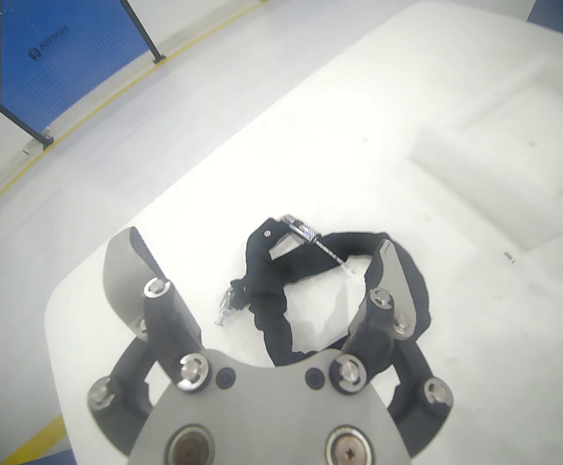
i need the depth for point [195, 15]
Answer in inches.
81.7 in
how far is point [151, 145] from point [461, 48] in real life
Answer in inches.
68.5 in
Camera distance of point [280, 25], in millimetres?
1875 mm
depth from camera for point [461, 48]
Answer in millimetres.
332 mm
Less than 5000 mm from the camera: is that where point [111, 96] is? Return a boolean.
true
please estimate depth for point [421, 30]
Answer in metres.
0.379 m
